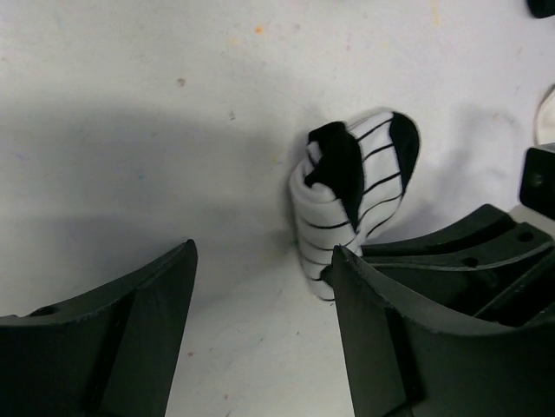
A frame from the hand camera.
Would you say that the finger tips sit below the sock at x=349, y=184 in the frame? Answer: yes
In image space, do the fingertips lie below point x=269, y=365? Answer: no
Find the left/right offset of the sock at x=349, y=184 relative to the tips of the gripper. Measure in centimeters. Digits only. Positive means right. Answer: +4.2
